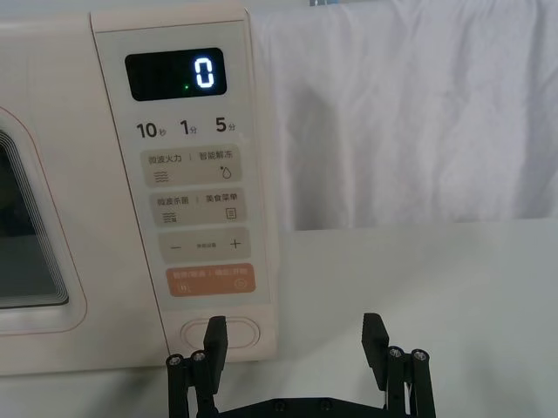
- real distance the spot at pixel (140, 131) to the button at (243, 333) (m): 0.157
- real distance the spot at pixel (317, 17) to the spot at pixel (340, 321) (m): 0.405
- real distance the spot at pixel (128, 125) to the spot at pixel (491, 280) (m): 0.375
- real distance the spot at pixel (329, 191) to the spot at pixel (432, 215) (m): 0.182
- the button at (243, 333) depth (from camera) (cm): 25.3
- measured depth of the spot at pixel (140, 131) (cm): 19.7
